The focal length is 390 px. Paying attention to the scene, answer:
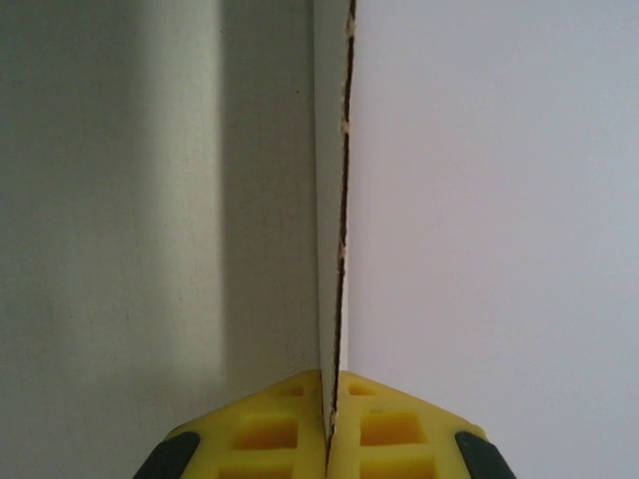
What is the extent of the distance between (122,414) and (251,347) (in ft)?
0.139

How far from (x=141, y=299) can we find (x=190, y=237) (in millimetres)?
22

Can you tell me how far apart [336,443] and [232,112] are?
0.076 m

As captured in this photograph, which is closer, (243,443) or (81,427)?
(243,443)

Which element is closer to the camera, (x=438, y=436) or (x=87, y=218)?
(x=438, y=436)

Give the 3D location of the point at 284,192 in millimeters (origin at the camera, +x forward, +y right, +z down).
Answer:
(102, -10, -12)

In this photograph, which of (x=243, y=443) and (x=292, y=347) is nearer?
(x=243, y=443)

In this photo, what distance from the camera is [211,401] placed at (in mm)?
111

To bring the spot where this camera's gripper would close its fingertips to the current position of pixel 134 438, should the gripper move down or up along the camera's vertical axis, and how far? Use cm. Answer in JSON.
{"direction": "down", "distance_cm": 2.2}

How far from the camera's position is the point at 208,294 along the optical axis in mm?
105

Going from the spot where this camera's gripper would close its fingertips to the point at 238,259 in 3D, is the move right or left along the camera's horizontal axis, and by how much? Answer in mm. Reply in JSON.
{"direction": "left", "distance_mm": 23}

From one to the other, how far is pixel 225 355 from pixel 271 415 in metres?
0.042

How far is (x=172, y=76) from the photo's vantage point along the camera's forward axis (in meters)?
0.093

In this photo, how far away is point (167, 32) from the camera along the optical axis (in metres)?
0.092

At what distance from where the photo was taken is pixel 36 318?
0.102 metres

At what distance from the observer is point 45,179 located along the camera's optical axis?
0.096m

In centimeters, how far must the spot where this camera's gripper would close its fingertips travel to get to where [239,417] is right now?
3.0

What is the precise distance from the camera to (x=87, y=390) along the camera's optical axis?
0.109 meters

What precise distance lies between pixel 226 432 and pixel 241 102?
0.073 meters

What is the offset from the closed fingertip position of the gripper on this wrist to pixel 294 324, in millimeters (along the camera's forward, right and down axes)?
(15, -9, -12)

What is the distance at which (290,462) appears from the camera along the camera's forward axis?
5.7 centimetres

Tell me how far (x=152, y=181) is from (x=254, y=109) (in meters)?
0.031

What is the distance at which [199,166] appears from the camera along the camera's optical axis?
0.319 ft

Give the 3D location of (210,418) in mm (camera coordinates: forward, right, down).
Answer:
(68, -20, 32)

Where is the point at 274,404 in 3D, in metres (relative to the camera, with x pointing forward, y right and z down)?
(0.072, -0.009, 0.031)
